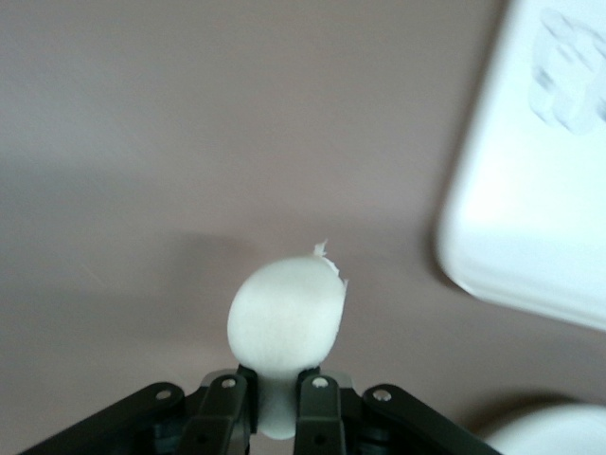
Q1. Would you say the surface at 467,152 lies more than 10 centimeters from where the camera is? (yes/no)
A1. Yes.

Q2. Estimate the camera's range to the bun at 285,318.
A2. About 12.9 centimeters from the camera.

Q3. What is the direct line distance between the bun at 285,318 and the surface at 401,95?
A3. Around 16.2 centimeters.

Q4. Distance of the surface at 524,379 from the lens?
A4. 26.2 centimeters.

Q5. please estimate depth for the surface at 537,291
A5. The depth is 25.1 centimeters.

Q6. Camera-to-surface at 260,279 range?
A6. Maybe 13.7 centimeters.

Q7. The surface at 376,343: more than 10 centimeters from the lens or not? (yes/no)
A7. Yes.

